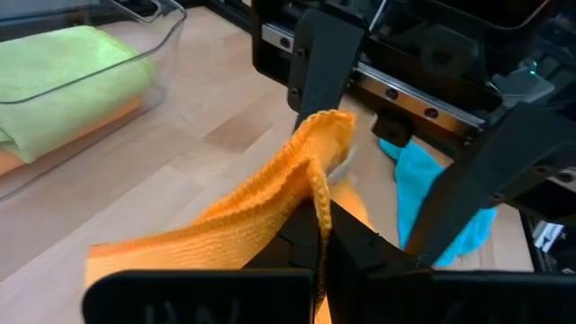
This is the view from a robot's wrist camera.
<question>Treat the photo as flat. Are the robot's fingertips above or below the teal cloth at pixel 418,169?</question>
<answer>below</answer>
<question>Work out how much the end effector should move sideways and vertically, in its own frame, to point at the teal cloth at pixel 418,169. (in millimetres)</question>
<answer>right: 171 mm, then down: 91 mm</answer>
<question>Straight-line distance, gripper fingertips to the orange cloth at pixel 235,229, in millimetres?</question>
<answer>32 mm</answer>
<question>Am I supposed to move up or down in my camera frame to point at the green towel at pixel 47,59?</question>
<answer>up</answer>
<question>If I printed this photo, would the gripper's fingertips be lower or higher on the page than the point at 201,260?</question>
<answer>higher</answer>
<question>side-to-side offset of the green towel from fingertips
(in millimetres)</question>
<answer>left: 232 mm</answer>
